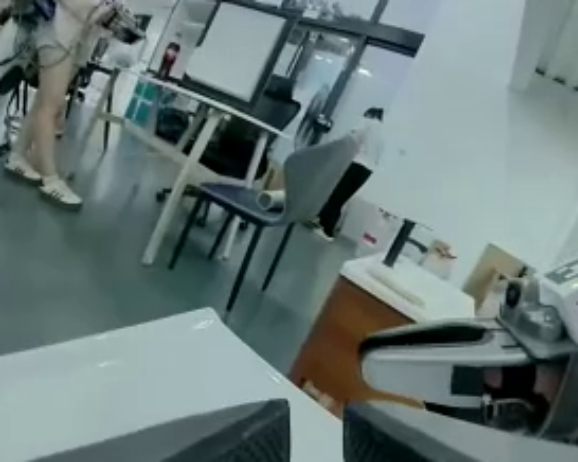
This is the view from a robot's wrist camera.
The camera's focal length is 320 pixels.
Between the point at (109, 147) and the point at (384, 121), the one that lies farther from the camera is the point at (384, 121).
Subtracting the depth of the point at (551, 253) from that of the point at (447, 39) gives 0.48m.
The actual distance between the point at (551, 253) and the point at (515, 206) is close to 0.63m.
